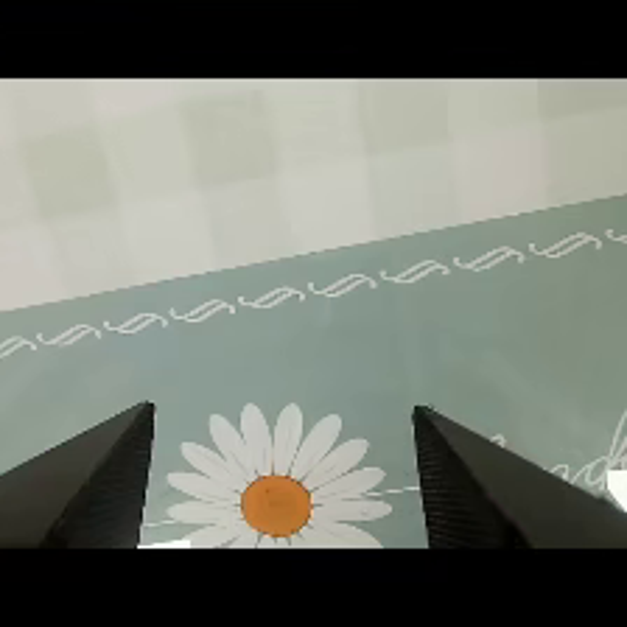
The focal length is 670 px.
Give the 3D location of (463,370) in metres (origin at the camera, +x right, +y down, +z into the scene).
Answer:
(0.085, 0.023, 0.334)

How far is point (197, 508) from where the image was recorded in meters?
0.363

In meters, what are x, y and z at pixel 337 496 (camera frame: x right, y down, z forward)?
(0.024, 0.092, 0.357)

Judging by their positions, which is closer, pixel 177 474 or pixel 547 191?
pixel 547 191

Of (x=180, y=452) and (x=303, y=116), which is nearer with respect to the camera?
(x=303, y=116)

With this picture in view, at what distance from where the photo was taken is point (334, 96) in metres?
0.301

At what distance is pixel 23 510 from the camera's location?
0.079 m

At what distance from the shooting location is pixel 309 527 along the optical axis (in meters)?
0.363

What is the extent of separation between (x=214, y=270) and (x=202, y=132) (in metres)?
0.064

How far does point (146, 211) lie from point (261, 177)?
0.187 feet

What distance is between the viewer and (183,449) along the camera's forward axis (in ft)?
1.160

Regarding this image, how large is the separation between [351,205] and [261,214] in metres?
0.042

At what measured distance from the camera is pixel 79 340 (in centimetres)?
34.0

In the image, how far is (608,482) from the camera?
34.8cm

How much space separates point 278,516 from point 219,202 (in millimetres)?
169

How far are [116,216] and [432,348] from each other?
16.6 cm

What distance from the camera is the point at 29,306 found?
1.102 ft

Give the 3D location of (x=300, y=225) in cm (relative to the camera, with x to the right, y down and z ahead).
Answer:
(0.4, -4.7, 31.8)

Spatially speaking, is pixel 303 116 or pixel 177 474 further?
pixel 177 474

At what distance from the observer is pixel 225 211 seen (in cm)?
31.8

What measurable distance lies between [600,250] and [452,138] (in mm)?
88
